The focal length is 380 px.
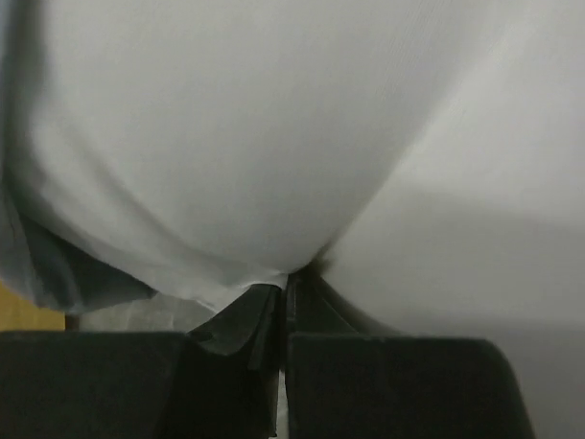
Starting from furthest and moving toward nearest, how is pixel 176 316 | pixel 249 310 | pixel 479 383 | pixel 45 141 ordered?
1. pixel 176 316
2. pixel 45 141
3. pixel 249 310
4. pixel 479 383

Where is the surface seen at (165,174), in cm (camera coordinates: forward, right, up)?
(11.6, -3.9, 1.4)

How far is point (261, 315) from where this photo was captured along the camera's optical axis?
0.292 feet

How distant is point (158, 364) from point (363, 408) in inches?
0.69

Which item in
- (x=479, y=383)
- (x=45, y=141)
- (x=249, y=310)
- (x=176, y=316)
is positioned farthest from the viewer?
(x=176, y=316)

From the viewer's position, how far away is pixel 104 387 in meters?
0.031

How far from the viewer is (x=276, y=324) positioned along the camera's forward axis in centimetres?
8.4

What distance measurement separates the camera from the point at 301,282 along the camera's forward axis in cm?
11.5

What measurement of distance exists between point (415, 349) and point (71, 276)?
164 mm

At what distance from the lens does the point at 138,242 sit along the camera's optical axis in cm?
13.5

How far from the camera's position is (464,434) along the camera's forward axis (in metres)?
0.028

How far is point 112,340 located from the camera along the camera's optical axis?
3.4cm

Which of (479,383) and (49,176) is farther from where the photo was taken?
(49,176)

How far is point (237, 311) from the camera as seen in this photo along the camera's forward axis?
0.302ft

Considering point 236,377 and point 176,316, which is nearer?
point 236,377

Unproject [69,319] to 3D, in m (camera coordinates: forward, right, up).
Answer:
(0.356, -0.210, -0.094)

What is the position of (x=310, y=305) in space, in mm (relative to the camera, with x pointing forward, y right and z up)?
(96, 5, -22)

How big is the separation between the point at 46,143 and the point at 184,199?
0.049 metres

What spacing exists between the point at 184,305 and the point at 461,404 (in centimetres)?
29.2

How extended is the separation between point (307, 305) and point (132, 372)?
6.7cm

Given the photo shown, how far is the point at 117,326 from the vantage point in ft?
1.104

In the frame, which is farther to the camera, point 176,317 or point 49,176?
point 176,317
